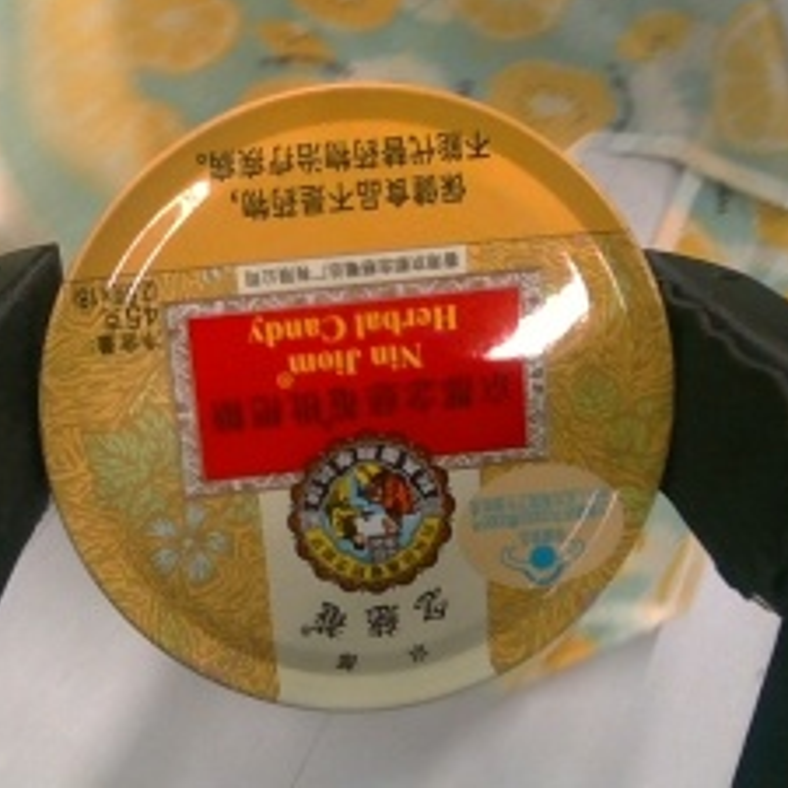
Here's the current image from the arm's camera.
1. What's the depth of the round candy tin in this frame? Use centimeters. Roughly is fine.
About 8cm
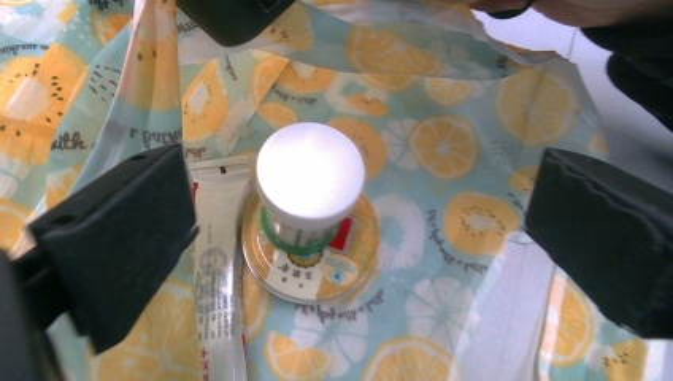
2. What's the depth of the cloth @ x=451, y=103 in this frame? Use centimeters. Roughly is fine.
About 24cm
